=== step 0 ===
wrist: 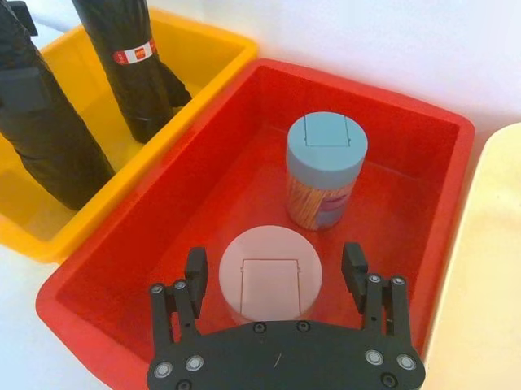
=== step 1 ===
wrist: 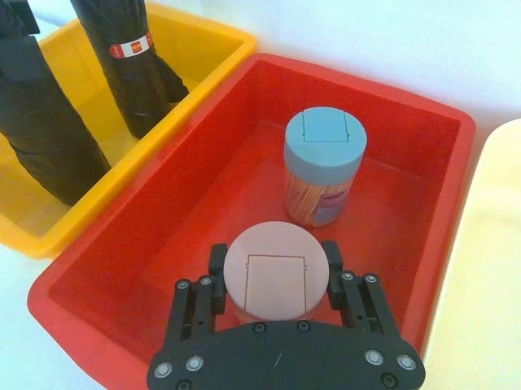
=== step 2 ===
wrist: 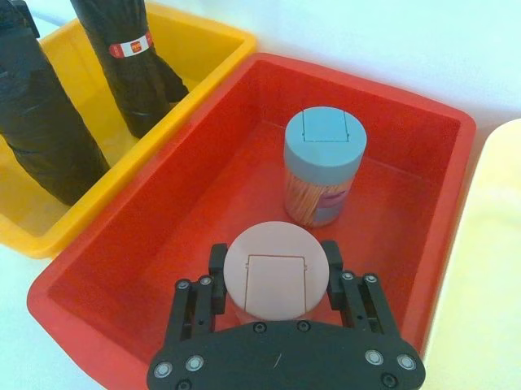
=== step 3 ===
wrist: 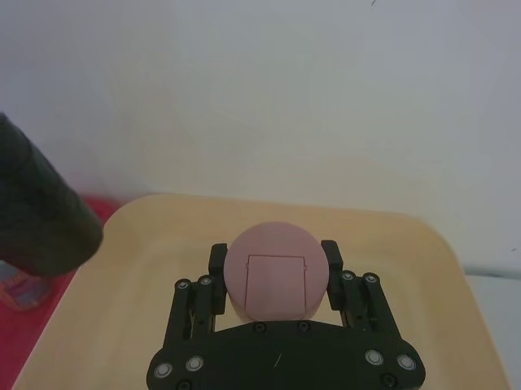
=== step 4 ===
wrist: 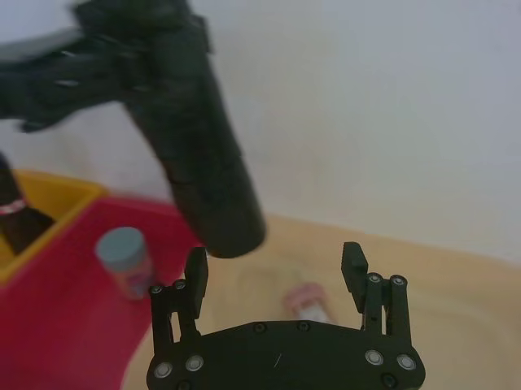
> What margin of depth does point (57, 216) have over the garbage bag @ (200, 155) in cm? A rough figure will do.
Behind the garbage bag @ (200, 155), at a greater camera distance, sits point (57, 216), by 34 centimetres.
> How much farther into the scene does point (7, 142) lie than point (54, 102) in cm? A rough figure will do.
In this image, point (7, 142) is behind point (54, 102) by roughly 35 centimetres.
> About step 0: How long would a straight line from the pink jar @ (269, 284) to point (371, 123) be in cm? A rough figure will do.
The Euclidean distance from the pink jar @ (269, 284) to point (371, 123) measures 17 centimetres.
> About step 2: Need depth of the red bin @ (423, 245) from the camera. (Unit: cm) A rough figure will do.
The red bin @ (423, 245) appears at a camera distance of 17 centimetres.
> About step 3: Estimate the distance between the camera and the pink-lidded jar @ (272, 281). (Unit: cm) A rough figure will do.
The z-distance from the camera to the pink-lidded jar @ (272, 281) is 15 centimetres.
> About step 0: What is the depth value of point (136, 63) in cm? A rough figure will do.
Point (136, 63) is at a depth of 24 centimetres.
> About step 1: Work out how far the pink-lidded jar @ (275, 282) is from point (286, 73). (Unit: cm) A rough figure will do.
As the crow flies, the pink-lidded jar @ (275, 282) to point (286, 73) is 18 centimetres.
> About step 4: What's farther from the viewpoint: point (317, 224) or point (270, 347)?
Of point (317, 224) and point (270, 347), the one farther from the camera is point (317, 224).
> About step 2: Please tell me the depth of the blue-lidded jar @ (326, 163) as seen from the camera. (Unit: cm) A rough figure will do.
The depth of the blue-lidded jar @ (326, 163) is 18 centimetres.
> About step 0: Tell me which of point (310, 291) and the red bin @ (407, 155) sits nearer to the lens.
Comparing point (310, 291) and the red bin @ (407, 155), the smaller distance from the camera belongs to point (310, 291).
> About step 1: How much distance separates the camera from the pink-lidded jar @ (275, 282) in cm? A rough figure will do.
The depth of the pink-lidded jar @ (275, 282) is 15 centimetres.
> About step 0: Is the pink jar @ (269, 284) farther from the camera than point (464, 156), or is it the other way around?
Of the pink jar @ (269, 284) and point (464, 156), the one sitting further away is point (464, 156).
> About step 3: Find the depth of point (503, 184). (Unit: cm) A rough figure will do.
The range from the camera to point (503, 184) is 31 centimetres.
